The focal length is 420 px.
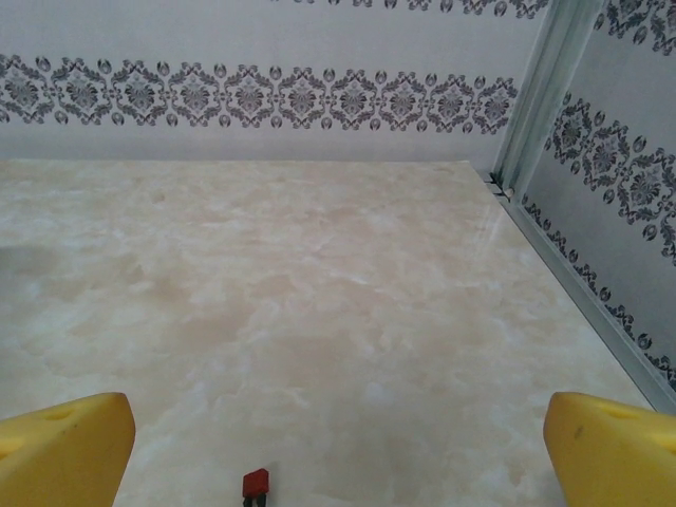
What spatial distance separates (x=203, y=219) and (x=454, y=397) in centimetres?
27.7

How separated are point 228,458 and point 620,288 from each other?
14.95 inches

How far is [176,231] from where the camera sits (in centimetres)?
38.6

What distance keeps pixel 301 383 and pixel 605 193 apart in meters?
0.357

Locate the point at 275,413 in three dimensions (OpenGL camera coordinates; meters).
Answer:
(-0.039, -0.096, -0.256)

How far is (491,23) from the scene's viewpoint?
0.450 metres

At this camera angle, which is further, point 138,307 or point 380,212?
point 380,212

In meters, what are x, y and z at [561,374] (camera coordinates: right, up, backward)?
(0.159, -0.083, -0.294)

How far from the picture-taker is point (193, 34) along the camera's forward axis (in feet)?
1.389

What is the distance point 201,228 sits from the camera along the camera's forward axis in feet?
1.288

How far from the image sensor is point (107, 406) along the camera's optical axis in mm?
84

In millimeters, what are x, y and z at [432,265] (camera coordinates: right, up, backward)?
(85, -7, -376)

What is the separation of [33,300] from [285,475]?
0.767ft

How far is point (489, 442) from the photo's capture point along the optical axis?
25.2cm

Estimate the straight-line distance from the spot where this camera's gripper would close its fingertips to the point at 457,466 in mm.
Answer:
182

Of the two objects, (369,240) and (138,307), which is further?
(369,240)

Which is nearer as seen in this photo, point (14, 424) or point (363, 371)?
point (14, 424)

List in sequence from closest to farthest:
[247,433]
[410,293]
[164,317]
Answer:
[247,433], [164,317], [410,293]

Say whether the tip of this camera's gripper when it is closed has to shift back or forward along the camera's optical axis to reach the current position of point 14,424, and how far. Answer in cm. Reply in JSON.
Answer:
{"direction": "back", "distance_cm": 1.9}

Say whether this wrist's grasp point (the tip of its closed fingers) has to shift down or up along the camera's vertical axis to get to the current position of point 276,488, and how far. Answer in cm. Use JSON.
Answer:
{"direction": "down", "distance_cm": 8.9}

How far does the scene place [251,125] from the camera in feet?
1.607

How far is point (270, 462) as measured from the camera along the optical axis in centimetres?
23.3

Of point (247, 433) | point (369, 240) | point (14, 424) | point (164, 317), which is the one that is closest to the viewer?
point (14, 424)

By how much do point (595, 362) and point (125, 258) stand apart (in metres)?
0.383

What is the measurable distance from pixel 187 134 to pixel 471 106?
344 millimetres

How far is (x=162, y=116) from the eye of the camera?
1.547 ft

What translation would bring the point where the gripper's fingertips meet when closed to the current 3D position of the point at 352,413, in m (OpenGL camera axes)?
(0.008, -0.062, -0.167)
